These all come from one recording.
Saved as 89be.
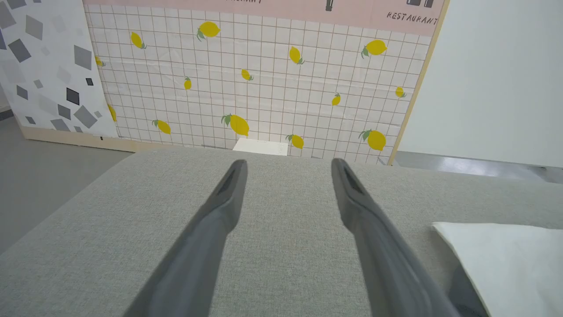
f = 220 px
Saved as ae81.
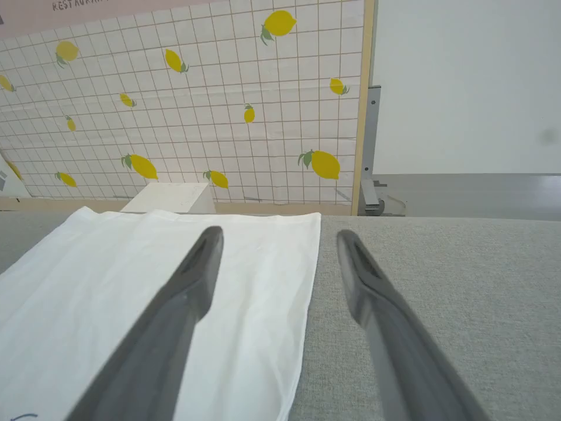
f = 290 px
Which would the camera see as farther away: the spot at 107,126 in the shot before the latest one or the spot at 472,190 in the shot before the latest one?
The spot at 107,126 in the shot before the latest one.
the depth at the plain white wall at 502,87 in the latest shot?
Around 31 inches.
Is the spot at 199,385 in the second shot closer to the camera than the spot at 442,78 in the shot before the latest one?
Yes.
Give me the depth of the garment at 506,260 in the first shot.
Around 9 inches.
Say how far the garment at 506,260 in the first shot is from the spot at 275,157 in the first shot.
Around 14 inches.
